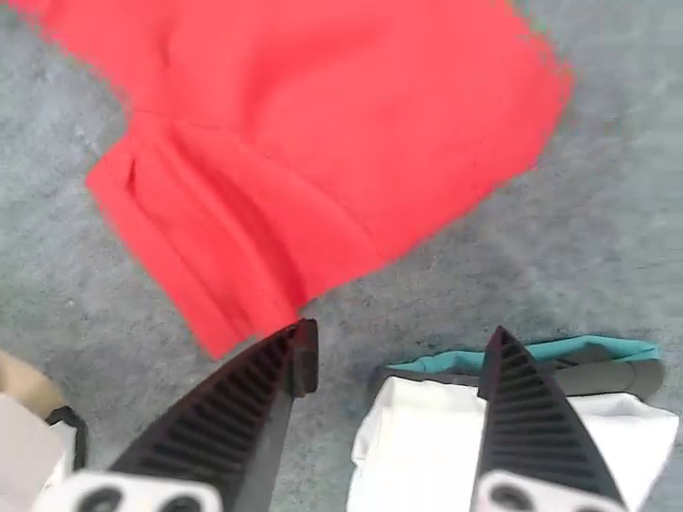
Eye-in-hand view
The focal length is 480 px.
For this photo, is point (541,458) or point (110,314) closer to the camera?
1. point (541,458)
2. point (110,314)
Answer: 1
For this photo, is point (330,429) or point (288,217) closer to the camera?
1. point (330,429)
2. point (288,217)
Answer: 2
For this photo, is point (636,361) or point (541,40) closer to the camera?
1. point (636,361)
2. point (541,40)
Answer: 2
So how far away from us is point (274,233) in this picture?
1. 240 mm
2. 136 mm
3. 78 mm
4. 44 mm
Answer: 1
